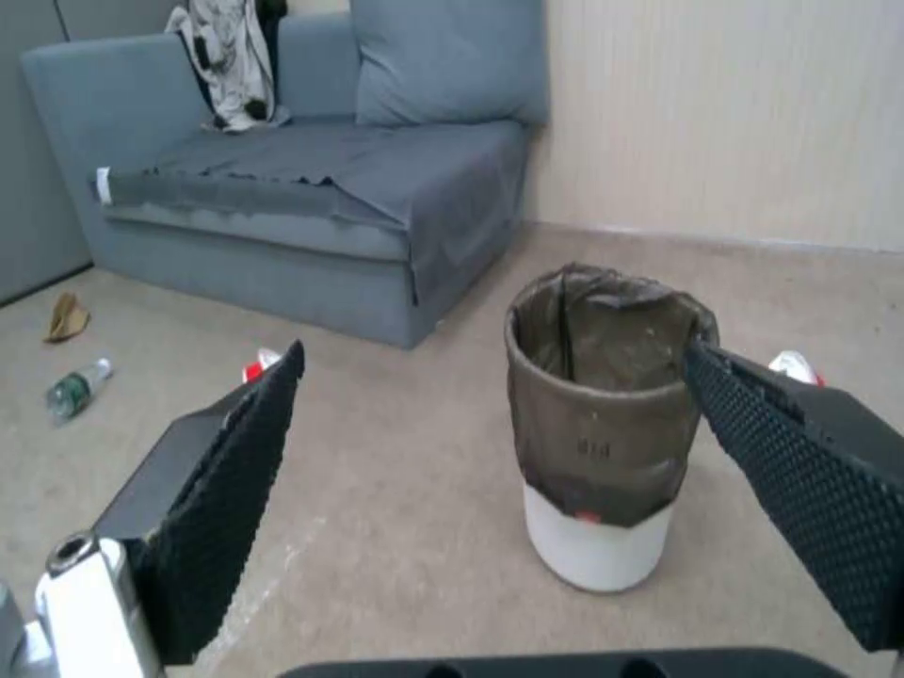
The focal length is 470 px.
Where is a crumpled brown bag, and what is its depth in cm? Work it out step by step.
Position in the image: (67, 319)
Edges: (63, 341), (76, 297)
Apparent span = √((76 - 63)² + (341 - 297)²) = 46 px
True span ≈ 13.2 cm
Depth = focal length × true span / apparent span = 470 × 13.2 / 46 = 134.9 cm
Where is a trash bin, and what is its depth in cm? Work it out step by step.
Position in the image: (600, 434)
Edges: (511, 408), (689, 452)
Apparent span = √((689 - 511)² + (452 - 408)²) = 183 px
True span ≈ 21.2 cm
Depth = focal length × true span / apparent span = 470 × 21.2 / 183 = 54.4 cm
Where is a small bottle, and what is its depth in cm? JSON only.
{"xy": [75, 389], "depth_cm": 98.4}
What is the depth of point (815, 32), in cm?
119.3
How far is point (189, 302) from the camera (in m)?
1.376
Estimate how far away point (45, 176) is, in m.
1.515
